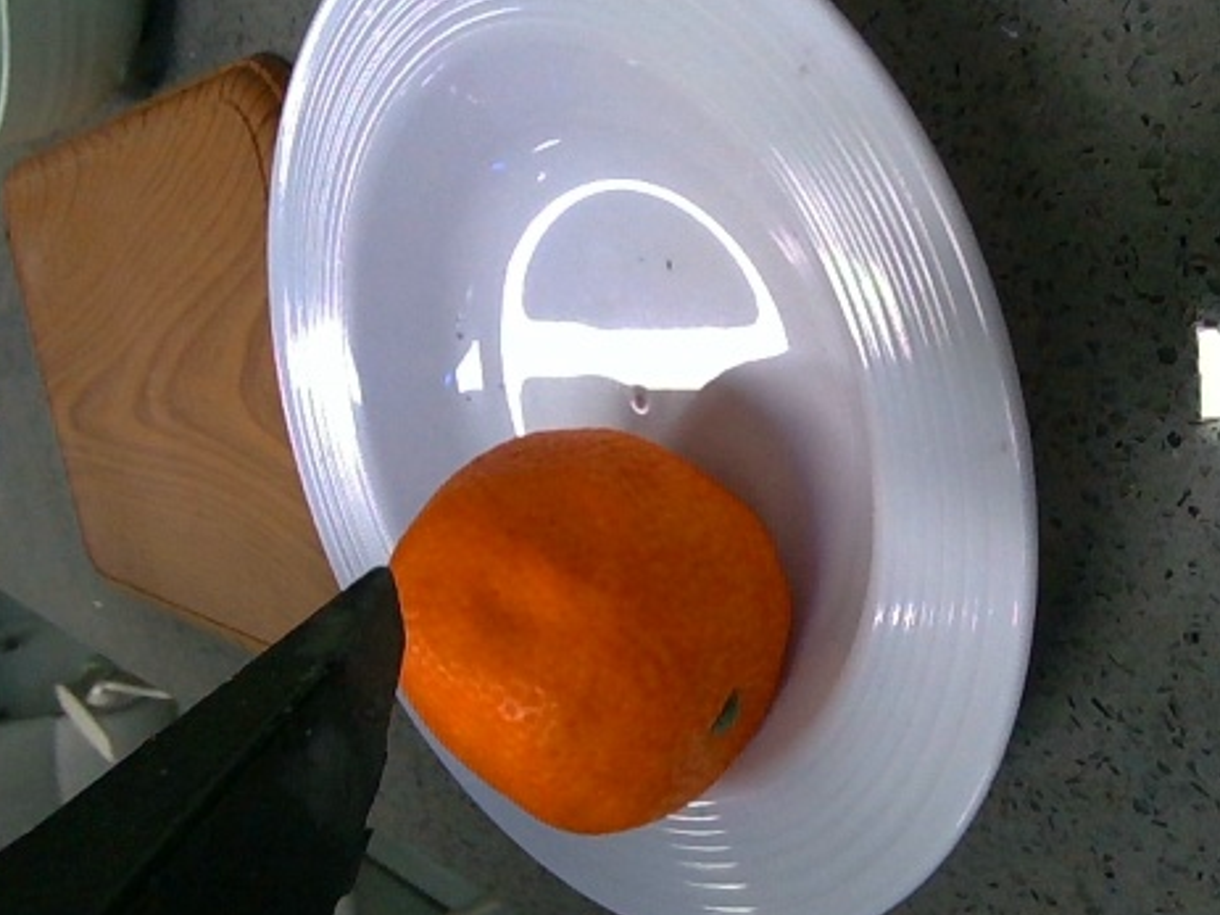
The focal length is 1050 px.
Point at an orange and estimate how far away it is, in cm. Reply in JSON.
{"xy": [594, 591], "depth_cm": 17.0}
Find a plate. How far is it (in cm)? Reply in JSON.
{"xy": [604, 177], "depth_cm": 22.3}
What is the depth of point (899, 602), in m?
0.17
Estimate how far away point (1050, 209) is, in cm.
16.9
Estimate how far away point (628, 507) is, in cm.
18.2
